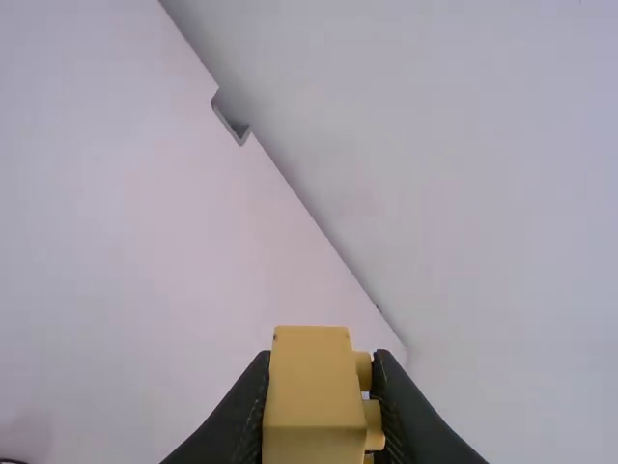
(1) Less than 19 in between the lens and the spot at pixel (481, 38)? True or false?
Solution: True.
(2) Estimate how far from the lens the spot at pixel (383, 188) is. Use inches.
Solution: About 21.0 in.
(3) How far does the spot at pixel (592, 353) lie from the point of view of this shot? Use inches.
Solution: About 30.5 in.
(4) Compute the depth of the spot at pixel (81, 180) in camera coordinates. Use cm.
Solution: About 29.7 cm.
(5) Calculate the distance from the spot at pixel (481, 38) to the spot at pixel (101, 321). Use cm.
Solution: About 41.2 cm.
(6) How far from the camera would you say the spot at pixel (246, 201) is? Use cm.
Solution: About 46.9 cm.
